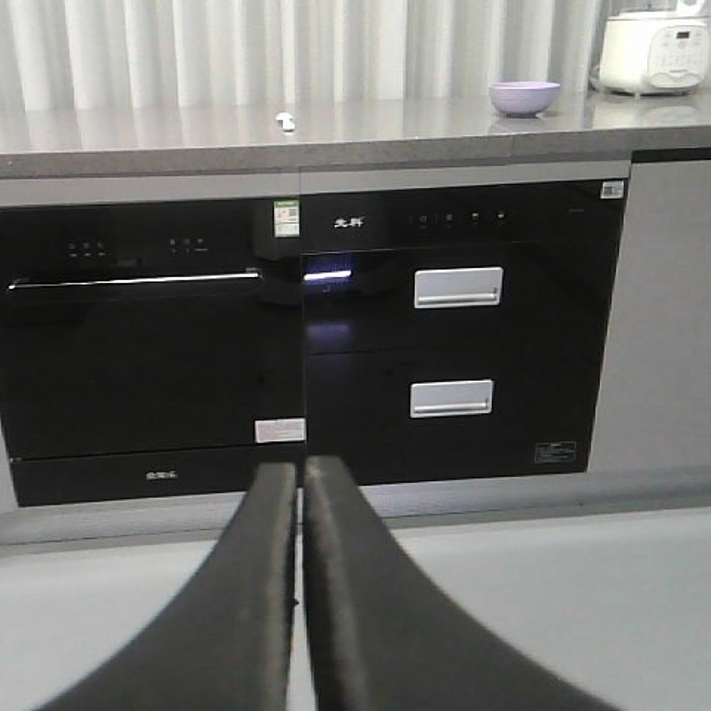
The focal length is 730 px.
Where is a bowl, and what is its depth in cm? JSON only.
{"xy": [520, 99], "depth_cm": 138.5}
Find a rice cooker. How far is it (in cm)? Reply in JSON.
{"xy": [655, 52], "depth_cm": 161.7}
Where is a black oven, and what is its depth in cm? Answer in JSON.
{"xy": [141, 325], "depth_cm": 135.0}
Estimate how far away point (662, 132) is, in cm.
126.1
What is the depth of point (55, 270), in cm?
130.1
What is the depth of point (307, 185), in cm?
127.4
